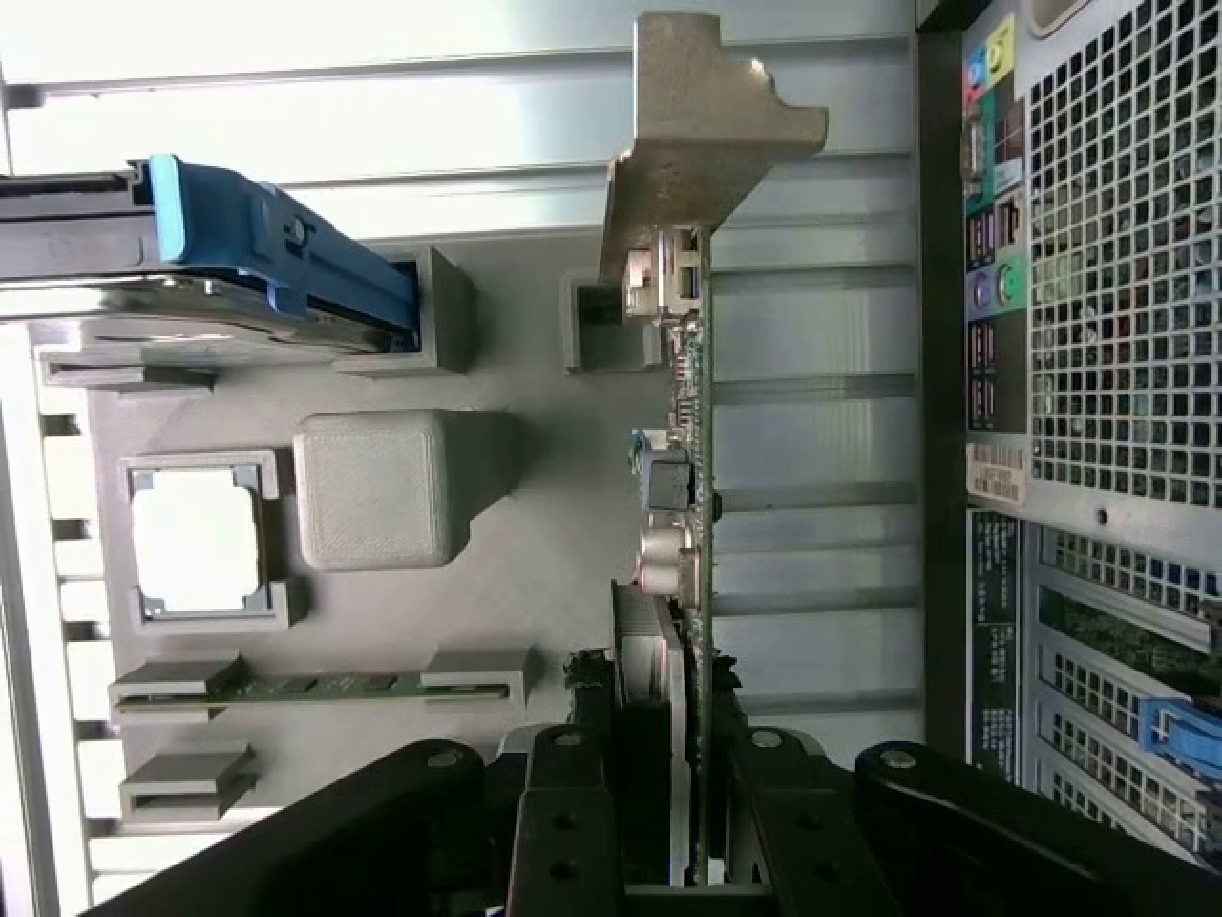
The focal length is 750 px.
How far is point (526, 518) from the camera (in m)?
0.276
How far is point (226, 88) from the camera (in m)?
0.271
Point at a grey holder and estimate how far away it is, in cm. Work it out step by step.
Location: (392, 482)
Edges: (403, 411), (409, 567)
Apparent span = √((409 - 403)² + (567 - 411)²) = 156 px
Physical span ≈ 2.8 cm
Depth = focal length × physical span / apparent span = 750 × 2.8 / 156 = 13.5 cm
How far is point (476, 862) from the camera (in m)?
0.100
